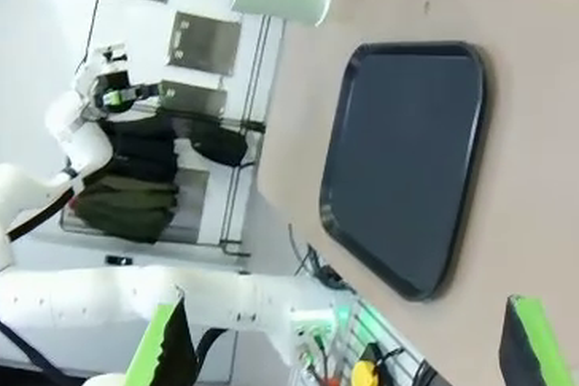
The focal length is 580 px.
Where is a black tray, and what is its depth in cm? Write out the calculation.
Position in the image: (401, 159)
Edges: (377, 274), (426, 43)
Span in pixels = sqrt((426 - 377)^2 + (274 - 43)^2) = 236 px
Actual span: about 26.4 cm
Depth = focal length * actual span / span in pixels = 580 * 26.4 / 236 = 64.9 cm
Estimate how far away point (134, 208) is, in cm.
407.6
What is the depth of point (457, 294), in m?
0.51
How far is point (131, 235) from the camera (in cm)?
417.7
